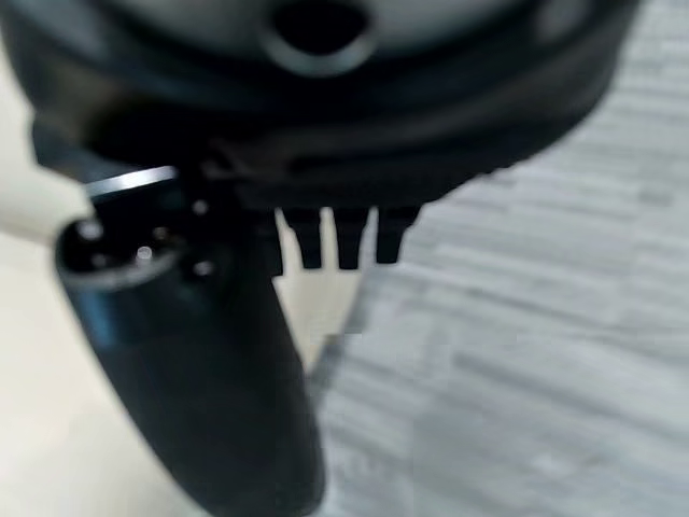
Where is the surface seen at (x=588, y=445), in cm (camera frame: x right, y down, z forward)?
(40.0, 28.8, 53.0)

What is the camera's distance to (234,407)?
7.3 centimetres

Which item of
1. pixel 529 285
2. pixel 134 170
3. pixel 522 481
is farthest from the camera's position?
pixel 529 285

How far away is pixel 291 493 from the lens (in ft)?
0.321

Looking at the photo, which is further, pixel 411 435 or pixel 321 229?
pixel 411 435

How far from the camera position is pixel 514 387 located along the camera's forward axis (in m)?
0.577

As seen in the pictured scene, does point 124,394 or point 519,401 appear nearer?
point 124,394

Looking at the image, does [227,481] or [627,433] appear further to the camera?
[627,433]

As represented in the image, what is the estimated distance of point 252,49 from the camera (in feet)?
0.132

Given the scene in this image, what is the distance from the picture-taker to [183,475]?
7.8cm

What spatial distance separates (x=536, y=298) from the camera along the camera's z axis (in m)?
0.638

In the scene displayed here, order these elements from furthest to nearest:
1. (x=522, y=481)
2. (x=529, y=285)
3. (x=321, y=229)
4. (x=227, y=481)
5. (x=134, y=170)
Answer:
(x=529, y=285) > (x=522, y=481) > (x=321, y=229) > (x=227, y=481) > (x=134, y=170)

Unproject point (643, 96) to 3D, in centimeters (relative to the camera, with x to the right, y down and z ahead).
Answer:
(74.6, -43.1, 80.0)

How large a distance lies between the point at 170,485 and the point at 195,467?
23.6cm

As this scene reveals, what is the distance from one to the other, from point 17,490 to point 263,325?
0.330 metres

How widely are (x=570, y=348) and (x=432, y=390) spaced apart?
0.263m

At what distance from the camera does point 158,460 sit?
7.6 centimetres

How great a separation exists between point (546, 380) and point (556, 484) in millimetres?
158

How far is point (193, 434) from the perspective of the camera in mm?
72

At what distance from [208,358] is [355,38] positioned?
0.060 metres

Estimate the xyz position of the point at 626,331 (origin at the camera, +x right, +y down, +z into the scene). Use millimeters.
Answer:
(517, 113, 595)

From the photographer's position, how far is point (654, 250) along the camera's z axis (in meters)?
0.651

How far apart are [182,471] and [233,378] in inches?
1.17
